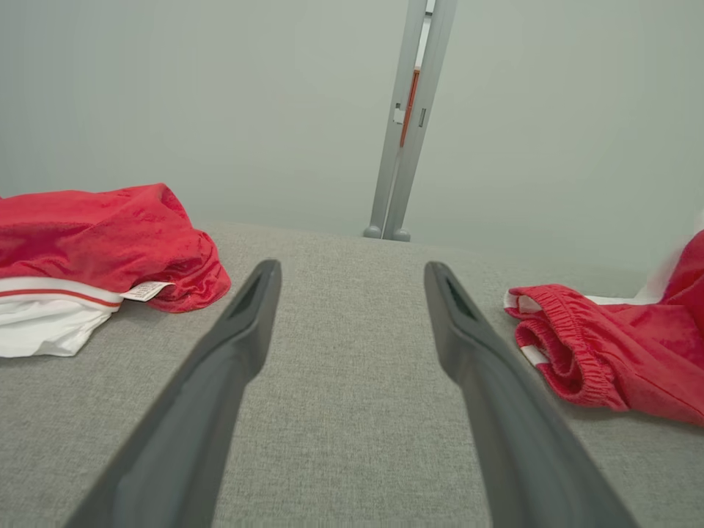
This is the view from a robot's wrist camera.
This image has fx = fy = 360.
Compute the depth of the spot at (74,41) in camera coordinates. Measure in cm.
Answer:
Around 57.8cm.
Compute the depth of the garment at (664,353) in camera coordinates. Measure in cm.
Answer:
Around 27.2cm.
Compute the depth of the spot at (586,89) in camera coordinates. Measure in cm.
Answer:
Around 68.8cm.
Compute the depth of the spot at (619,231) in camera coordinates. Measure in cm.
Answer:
Around 86.1cm.
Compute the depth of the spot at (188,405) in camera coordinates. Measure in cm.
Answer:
Around 6.3cm.
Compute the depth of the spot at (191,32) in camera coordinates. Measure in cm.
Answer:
Around 59.0cm.
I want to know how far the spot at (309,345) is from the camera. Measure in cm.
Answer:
Approximately 28.3cm.
